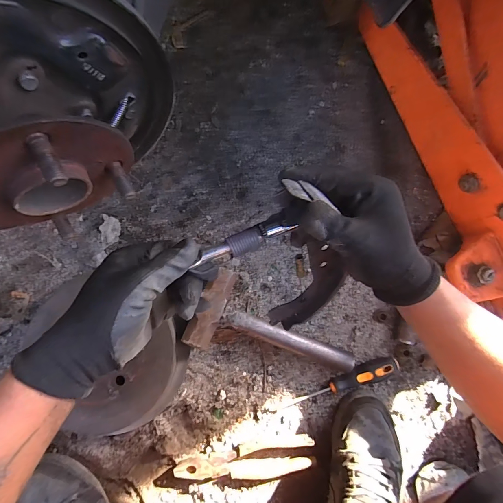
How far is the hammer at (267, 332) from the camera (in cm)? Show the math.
Edges: (217, 276), (351, 370)
Actual size parallel to the image plane ≈ 25.6 cm
Apparent size = sqrt((351 - 217)^2 + (370 - 276)^2) = 164 px
Focal length ≈ 310 px
Depth = focal length * actual size / apparent size = 310 * 25.6 / 164 = 48.4 cm
